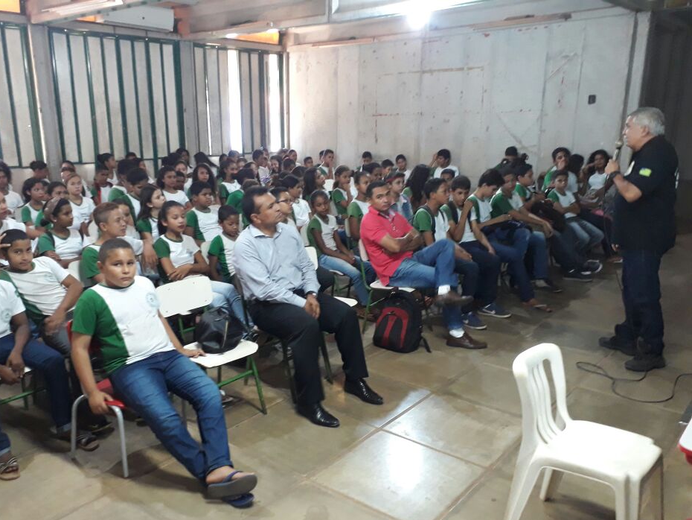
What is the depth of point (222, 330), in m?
3.090
